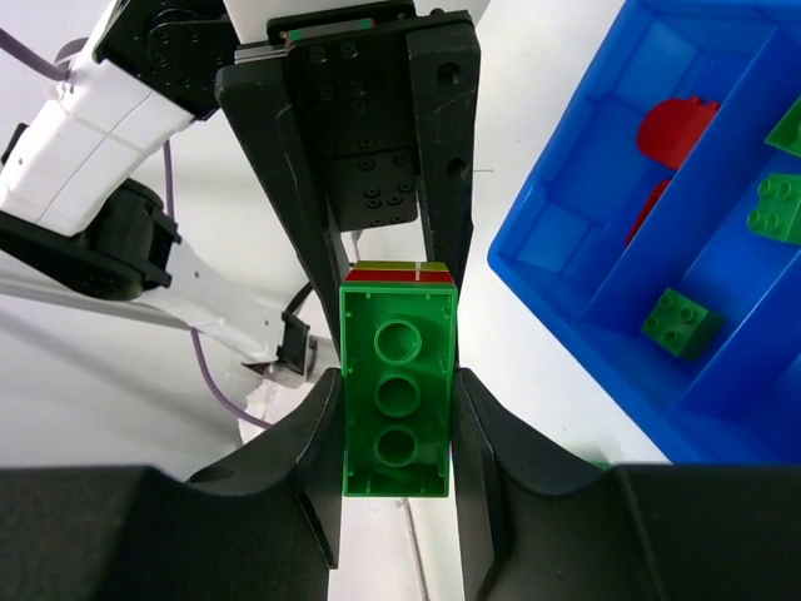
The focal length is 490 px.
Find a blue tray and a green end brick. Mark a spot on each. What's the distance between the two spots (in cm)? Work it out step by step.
Blue tray: at (727, 406), depth ≈ 25.1 cm
Green end brick: at (680, 324), depth ≈ 28.8 cm
Difference in the image plane ≈ 4.1 cm
Depth difference = 28.8 - 25.1 = 3.7 cm
Straight-line distance = √(difference in the image plane² + depth difference²) = √(4.1² + 3.7²) = 5.5 cm
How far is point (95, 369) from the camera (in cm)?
115.5
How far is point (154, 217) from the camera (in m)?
0.426
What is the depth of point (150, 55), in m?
0.223
